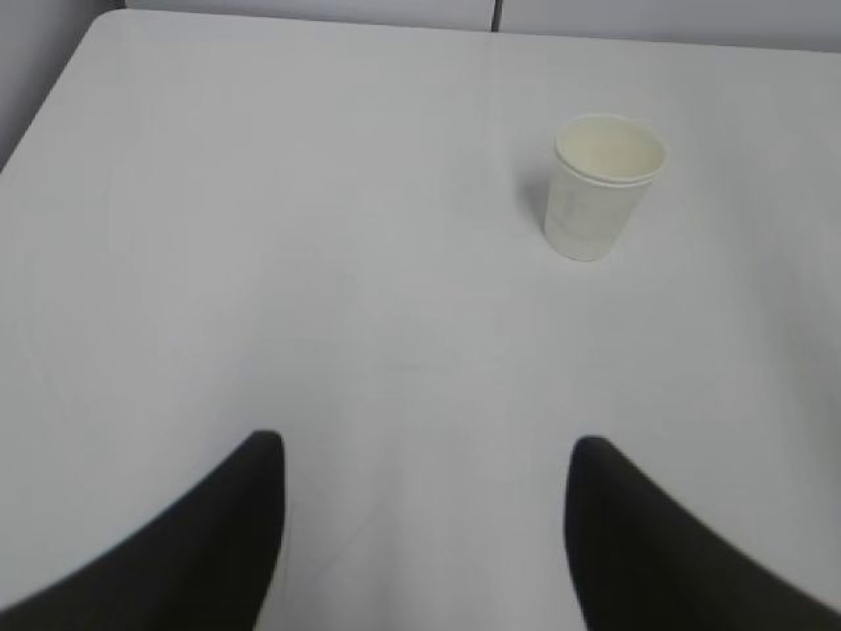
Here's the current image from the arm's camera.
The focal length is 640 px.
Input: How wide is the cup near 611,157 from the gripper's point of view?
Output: 6.0 centimetres, roughly.
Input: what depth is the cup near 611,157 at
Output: About 45.5 centimetres from the camera.
